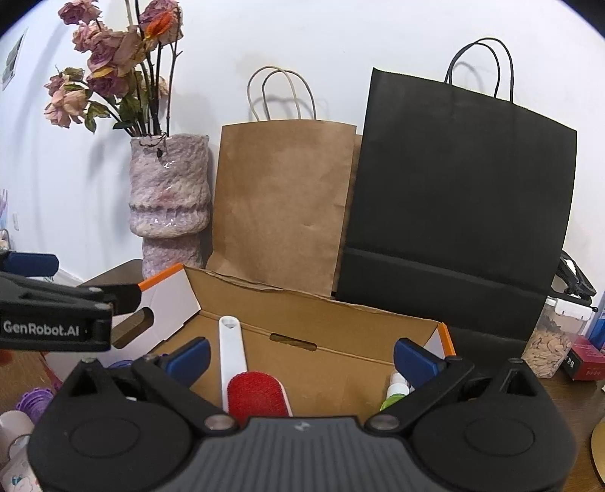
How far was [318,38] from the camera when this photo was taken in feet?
1.024

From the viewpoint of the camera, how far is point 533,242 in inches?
9.01

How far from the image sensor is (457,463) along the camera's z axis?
0.126ft

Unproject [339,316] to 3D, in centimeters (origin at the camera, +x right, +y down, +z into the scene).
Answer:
(4.1, 4.9, 31.3)

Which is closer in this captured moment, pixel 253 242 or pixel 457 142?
pixel 457 142

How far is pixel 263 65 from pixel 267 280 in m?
0.339

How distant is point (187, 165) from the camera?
0.349m

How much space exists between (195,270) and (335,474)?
1.128ft

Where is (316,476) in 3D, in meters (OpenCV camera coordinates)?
(0.002, 0.036, 0.041)

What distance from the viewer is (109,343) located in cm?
9.3

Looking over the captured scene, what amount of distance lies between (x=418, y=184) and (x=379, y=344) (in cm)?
18.3

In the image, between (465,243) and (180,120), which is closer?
(465,243)

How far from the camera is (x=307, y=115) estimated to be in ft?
1.206

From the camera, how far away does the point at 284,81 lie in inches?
13.94

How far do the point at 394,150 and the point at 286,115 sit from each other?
0.201 metres

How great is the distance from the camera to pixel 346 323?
1.030 feet

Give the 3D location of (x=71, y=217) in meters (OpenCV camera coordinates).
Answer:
(-0.706, -0.170, 0.625)

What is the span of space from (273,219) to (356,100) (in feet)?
0.685

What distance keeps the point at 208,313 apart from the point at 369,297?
0.699ft

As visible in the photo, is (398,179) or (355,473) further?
(398,179)

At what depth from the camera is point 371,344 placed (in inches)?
12.37

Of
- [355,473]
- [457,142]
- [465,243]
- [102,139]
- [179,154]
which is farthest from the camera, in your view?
[102,139]

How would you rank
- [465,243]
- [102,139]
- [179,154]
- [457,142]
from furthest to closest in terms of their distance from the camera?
1. [102,139]
2. [179,154]
3. [465,243]
4. [457,142]
